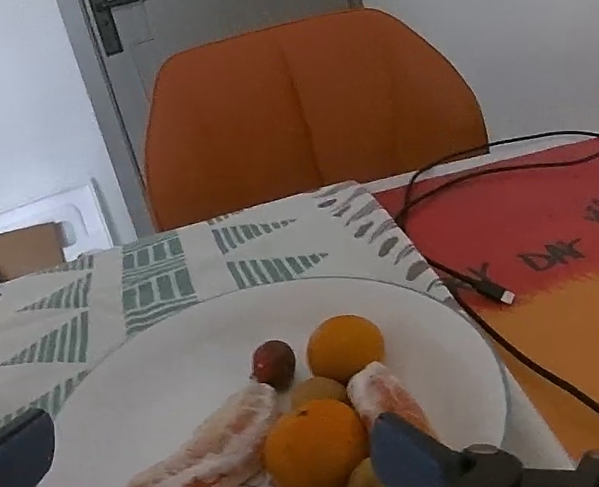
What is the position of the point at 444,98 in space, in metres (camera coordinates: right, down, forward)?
(0.207, -0.203, 0.752)

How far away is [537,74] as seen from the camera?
96.7 centimetres

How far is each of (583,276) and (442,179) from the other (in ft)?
0.703

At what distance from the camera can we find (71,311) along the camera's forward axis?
42.4cm

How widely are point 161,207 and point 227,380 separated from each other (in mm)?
441

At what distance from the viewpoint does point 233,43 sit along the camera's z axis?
0.784m

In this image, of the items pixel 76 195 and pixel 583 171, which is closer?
pixel 583 171

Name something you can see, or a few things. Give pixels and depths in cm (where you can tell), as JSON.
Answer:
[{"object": "big orange", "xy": [314, 448], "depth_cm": 20.8}, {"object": "black cable", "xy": [573, 391]}, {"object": "round white plate", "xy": [194, 335], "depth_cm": 30.6}, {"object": "small dark red fruit", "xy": [273, 364], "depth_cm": 28.0}]

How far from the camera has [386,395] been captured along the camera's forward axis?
21.5 cm

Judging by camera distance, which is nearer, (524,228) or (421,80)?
(524,228)

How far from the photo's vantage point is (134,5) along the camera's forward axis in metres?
1.511

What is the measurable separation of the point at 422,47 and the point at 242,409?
2.171 feet

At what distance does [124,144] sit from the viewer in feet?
5.400

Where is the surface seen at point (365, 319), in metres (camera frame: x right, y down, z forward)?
(0.033, 0.036, 0.273)

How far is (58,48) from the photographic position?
1.503m

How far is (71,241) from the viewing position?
1.685 metres

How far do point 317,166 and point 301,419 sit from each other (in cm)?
62.0

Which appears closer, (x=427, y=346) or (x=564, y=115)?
(x=427, y=346)
